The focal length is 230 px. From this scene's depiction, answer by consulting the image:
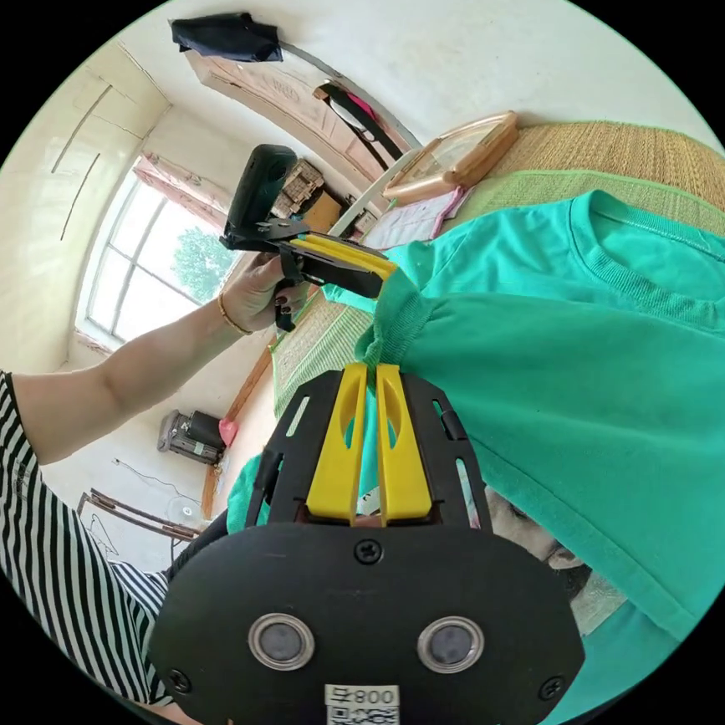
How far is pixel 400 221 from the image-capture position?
2.080 feet

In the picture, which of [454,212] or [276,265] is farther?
[454,212]

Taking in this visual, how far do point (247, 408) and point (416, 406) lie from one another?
13.431 ft

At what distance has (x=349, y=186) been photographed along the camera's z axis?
1.865 m

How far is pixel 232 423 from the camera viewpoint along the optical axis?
3.526 metres

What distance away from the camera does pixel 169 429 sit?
3.212 meters

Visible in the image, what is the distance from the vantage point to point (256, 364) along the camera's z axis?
3681mm

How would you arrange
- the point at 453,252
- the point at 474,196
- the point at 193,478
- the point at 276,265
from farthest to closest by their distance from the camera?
the point at 193,478, the point at 474,196, the point at 453,252, the point at 276,265

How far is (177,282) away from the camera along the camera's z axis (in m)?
2.821

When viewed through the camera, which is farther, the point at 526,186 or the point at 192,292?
the point at 192,292

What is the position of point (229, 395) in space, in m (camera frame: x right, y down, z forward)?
(-2.358, 0.557, 3.775)

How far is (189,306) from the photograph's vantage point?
304.0cm

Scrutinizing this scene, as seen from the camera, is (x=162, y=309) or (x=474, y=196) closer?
(x=474, y=196)

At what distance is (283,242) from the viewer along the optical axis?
0.176 m

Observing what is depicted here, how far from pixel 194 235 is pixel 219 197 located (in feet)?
2.208

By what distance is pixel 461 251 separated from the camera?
13.50 inches

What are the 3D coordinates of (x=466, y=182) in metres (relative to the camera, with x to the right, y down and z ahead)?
(0.252, -0.448, 0.452)

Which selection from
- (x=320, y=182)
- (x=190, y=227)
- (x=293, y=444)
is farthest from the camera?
(x=190, y=227)

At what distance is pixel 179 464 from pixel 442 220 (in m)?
4.972

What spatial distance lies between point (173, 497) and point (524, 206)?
15.673ft

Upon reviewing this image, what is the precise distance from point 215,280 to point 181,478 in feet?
11.078

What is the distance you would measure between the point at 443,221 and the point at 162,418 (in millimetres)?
5184

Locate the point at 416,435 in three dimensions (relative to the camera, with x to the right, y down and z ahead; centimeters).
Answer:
(1.9, 2.6, 8.0)
